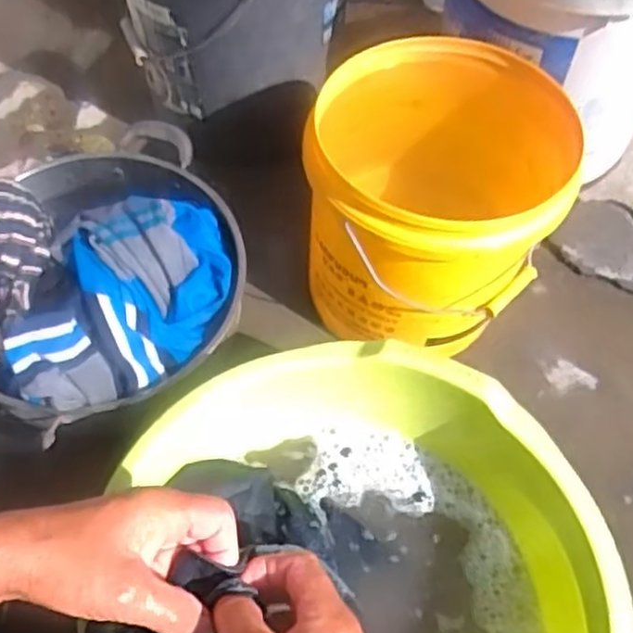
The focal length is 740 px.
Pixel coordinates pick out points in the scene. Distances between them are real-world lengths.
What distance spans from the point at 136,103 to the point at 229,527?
997mm

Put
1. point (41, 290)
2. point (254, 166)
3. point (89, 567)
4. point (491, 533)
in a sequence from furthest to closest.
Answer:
point (254, 166), point (41, 290), point (491, 533), point (89, 567)

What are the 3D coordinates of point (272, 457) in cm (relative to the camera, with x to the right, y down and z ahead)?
(-4.5, 14.1, 73.7)

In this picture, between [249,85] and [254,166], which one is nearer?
[249,85]

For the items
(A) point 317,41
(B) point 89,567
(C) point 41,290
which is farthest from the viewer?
(A) point 317,41

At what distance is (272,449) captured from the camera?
73.8cm

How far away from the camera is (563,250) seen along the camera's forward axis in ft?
3.297

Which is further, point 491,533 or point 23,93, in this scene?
point 23,93

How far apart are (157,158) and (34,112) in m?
0.374

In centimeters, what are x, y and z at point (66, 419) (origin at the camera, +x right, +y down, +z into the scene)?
(-24.6, 10.1, 70.5)

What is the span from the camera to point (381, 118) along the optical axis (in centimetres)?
85.9

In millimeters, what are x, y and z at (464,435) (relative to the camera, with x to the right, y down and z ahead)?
(149, 122, 776)

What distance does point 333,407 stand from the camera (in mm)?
719

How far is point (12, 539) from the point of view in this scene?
0.346m

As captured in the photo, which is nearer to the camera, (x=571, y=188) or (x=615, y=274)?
(x=571, y=188)

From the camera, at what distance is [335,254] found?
2.607 ft

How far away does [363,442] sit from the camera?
741 millimetres

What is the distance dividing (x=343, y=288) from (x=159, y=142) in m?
0.280

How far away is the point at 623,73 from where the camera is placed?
860mm

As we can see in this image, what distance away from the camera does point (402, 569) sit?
68.6 centimetres

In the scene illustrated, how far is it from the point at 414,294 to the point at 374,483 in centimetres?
19.4

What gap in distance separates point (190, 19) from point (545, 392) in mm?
599

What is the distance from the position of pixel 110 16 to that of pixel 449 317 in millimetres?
835
